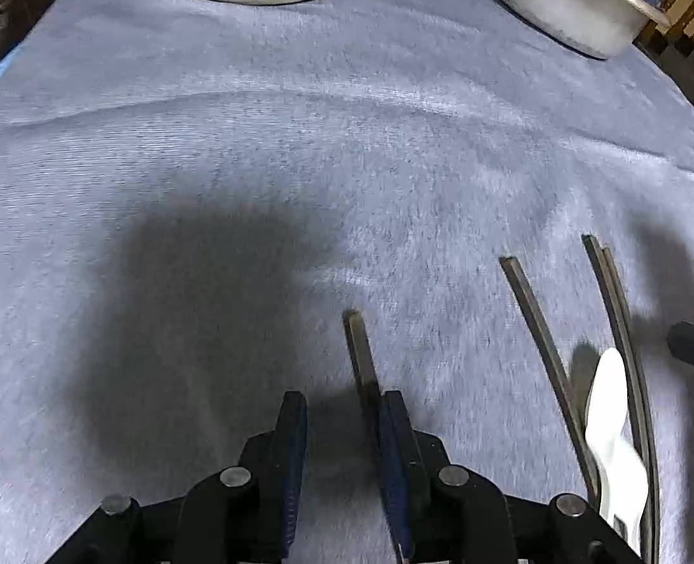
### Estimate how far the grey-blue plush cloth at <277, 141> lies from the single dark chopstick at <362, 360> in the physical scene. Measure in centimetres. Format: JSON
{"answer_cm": 10.7}

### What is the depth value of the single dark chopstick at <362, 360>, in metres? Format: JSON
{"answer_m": 0.140}

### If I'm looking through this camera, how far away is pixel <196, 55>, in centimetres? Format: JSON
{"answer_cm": 19.1}

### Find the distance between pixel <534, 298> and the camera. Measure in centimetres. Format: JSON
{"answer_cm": 16.4}

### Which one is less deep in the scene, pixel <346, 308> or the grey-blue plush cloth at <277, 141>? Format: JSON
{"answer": "pixel <346, 308>"}

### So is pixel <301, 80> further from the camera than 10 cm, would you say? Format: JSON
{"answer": true}

